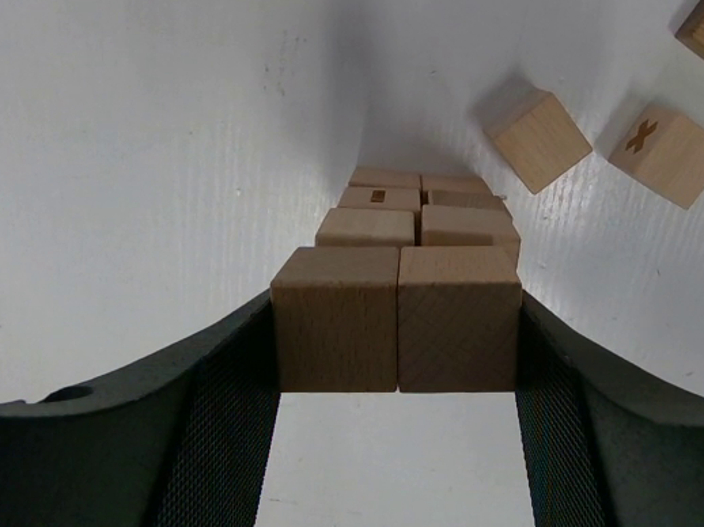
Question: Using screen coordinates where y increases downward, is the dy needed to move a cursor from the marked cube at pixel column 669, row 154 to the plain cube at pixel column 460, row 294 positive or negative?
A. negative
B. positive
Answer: B

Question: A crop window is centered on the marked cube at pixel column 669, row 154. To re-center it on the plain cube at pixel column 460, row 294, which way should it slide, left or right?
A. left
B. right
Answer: A

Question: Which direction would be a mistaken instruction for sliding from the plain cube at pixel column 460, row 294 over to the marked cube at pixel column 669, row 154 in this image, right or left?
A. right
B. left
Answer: B

